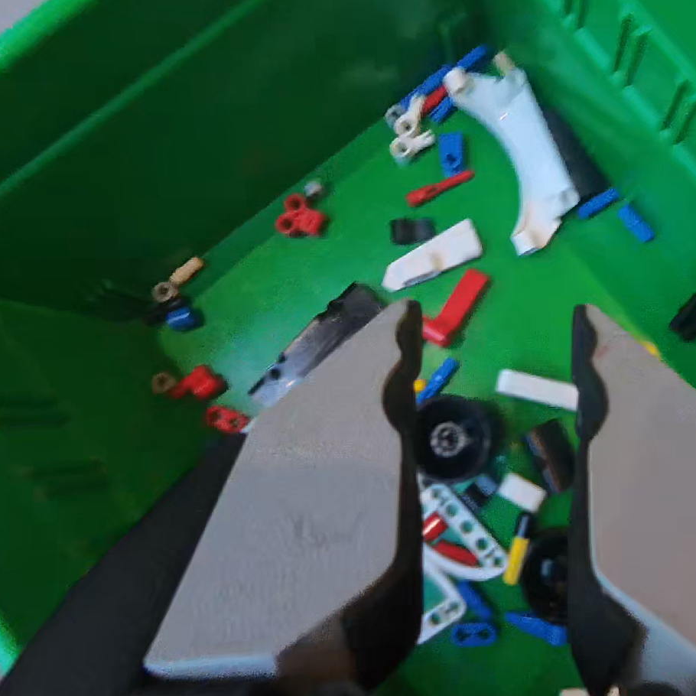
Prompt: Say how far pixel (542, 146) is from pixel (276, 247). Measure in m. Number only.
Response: 0.108

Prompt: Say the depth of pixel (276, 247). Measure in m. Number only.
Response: 0.252

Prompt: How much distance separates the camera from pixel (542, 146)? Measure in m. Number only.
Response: 0.217

